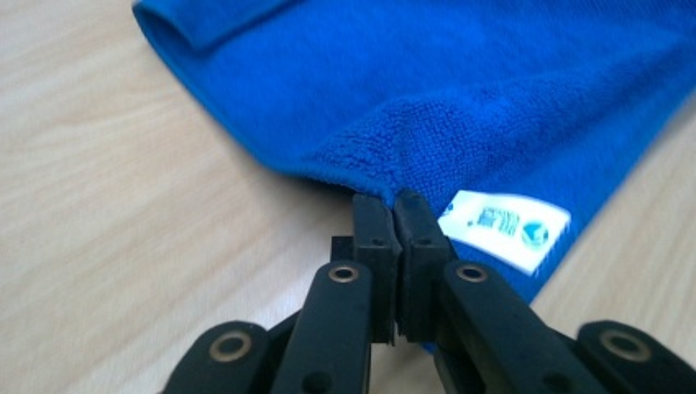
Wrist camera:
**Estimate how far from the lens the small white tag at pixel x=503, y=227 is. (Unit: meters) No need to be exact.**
0.11 m

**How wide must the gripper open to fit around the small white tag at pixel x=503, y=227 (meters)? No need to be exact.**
0.03 m

